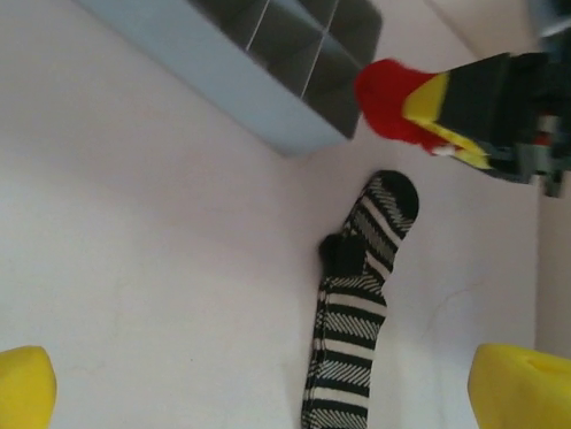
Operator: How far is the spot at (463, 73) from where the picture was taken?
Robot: 28.6 centimetres
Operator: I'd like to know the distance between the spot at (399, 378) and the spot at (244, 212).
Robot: 27.1 centimetres
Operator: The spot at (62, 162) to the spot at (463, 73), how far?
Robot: 27.1 centimetres
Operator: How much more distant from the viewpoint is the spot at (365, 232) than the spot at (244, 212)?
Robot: 9.5 centimetres
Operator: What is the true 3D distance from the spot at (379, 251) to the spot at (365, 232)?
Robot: 2.9 centimetres
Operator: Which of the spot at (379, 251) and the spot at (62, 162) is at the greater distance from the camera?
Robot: the spot at (379, 251)
